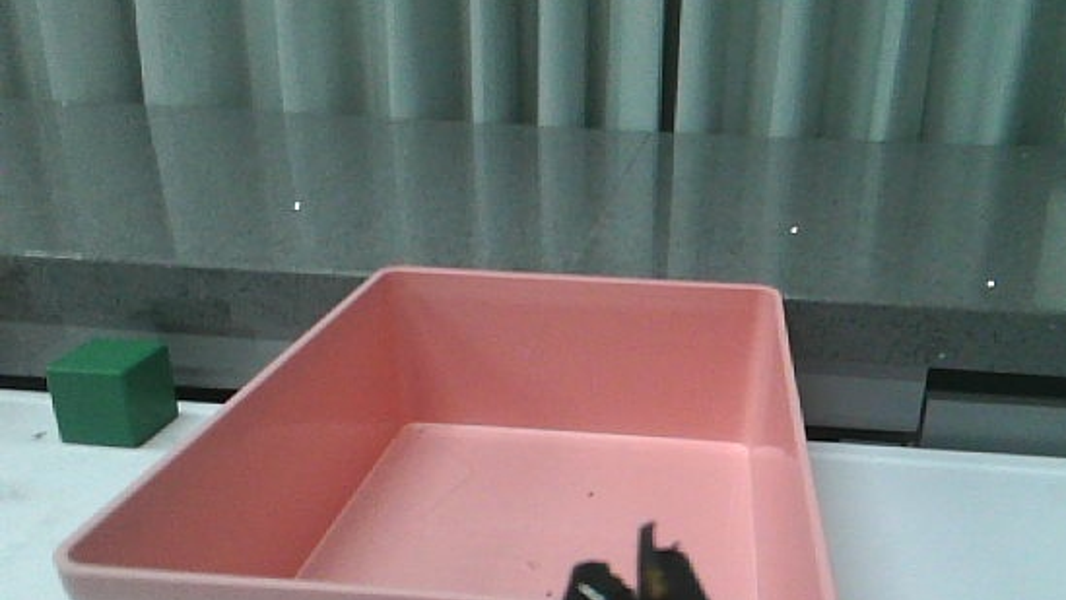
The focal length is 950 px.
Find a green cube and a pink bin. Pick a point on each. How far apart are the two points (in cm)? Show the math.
Green cube: pixel (109, 387), depth ≈ 56.1 cm
Pink bin: pixel (321, 591), depth ≈ 28.8 cm
Offset across the image ≈ 21.4 cm
Depth offset = 56.1 - 28.8 = 27.3 cm
Total distance = √(offset across the image² + depth offset²) = √(21.4² + 27.3²) = 34.7 cm
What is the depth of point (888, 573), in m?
0.479
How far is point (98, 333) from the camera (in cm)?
62.5
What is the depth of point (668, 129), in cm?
118.8
